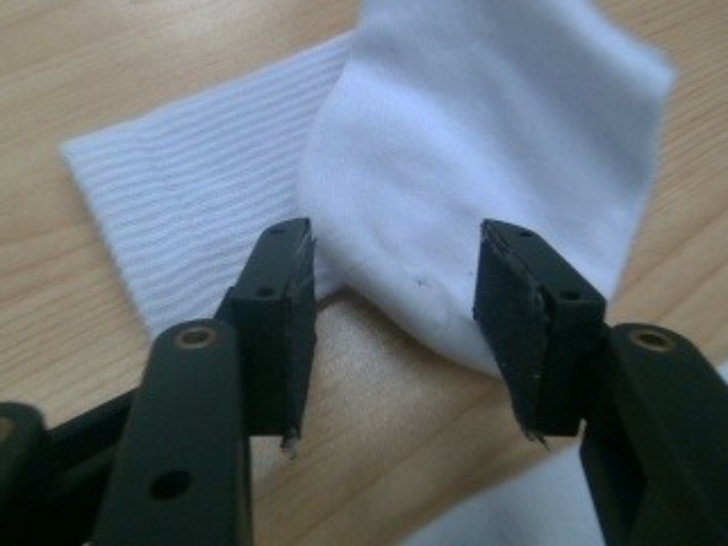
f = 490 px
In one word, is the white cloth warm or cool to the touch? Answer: Unknown
From the camera's point of view, is the point at <485, 146> or pixel <130, 472> farther away? Answer: The point at <485, 146>
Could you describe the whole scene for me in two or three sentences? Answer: A black two-fingered gripper is open over a piece of white fabric that has a smooth part folded across a ribbed part. The fabric lies on a light wood-grain surface. Another white item is partly visible at the lower right edge.
Estimate the distance between the camera and pixel <242, 92>. Round it. Answer: 5 in
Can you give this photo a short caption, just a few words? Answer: Gripper reaching for white fabric
